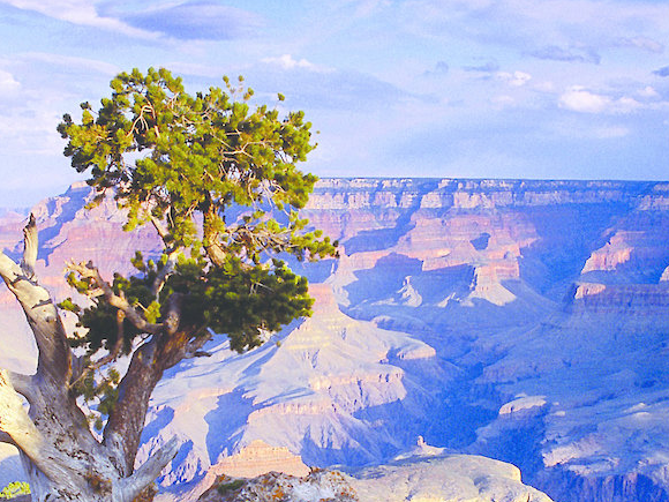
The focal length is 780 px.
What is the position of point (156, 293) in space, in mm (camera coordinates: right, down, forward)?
(-3567, 873, 15515)

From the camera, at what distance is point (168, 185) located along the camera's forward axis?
14.7 m

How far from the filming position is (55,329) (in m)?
15.2

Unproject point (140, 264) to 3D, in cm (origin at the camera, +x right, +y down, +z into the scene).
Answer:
(-420, 32, 1681)

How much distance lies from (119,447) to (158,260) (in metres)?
4.07

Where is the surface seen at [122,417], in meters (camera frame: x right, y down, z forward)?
(-4.48, 3.52, 16.18)

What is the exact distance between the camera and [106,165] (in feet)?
49.8

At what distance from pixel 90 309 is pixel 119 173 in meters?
3.00

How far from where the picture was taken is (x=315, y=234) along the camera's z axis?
53.7ft

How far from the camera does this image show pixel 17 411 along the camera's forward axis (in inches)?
576

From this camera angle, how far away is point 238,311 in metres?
15.6

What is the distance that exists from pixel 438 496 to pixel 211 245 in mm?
66706

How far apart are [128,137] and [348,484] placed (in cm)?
829

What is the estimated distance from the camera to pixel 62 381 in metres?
15.7

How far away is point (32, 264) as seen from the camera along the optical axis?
1555cm

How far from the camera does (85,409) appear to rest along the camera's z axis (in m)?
17.6

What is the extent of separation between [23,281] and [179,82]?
4899 millimetres

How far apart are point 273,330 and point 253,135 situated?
3882 mm
